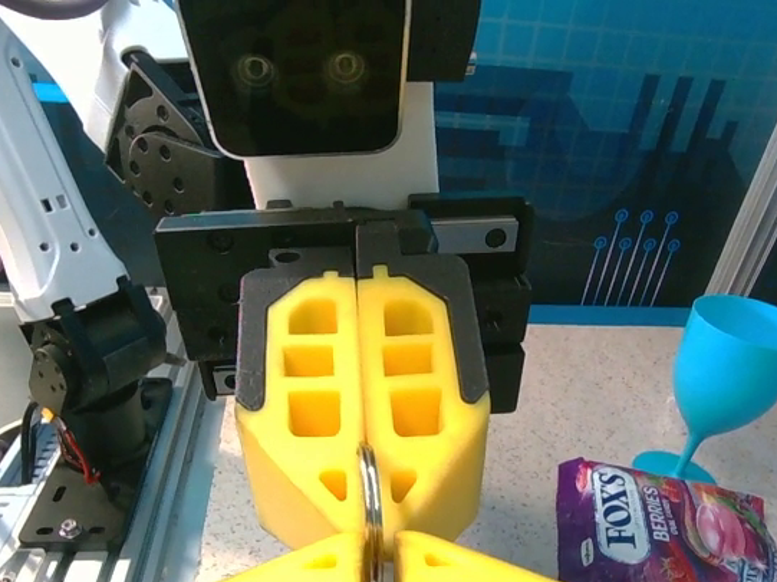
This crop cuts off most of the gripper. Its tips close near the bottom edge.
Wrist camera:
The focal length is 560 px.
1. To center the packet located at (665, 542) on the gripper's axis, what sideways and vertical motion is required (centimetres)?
Right: 20.8 centimetres and down: 22.9 centimetres
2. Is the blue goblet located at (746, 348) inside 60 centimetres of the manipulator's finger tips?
Yep
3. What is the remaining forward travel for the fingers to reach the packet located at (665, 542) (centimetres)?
23.1 centimetres
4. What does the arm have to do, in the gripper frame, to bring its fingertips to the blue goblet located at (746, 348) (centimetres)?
Right: 25.4 centimetres, down: 9.6 centimetres and forward: 27.7 centimetres
